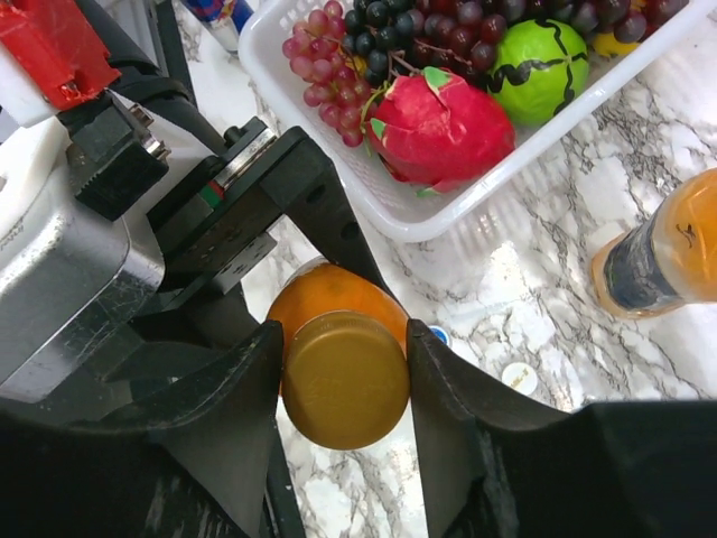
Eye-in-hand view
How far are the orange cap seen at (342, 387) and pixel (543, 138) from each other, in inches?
~9.6 inches.
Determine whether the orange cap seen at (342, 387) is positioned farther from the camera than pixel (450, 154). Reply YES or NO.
NO.
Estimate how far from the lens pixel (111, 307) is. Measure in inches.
~3.4 inches.
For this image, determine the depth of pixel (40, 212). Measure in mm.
~76 millimeters.
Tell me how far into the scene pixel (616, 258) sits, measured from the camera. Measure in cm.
~29.7 centimeters.
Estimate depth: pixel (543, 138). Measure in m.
~0.295 meters.
